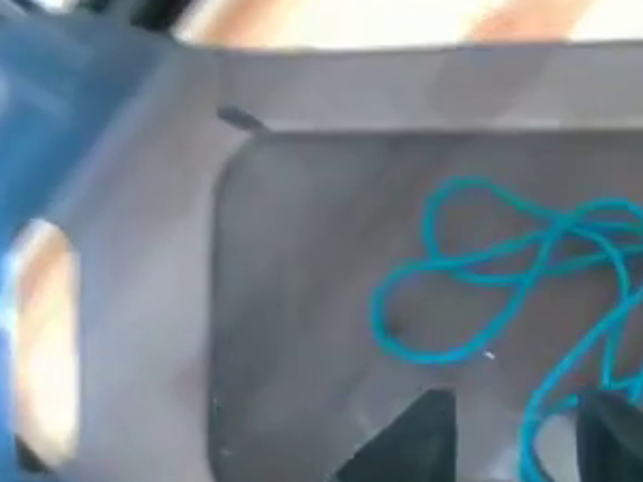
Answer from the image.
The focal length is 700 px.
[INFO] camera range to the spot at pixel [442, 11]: 0.20 m.
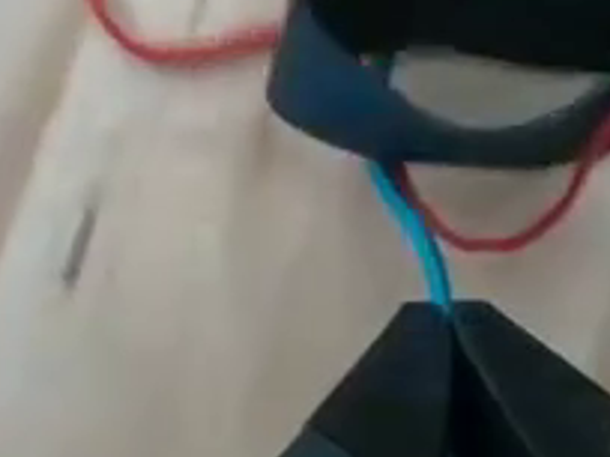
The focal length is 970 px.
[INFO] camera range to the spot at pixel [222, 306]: 0.14 m.
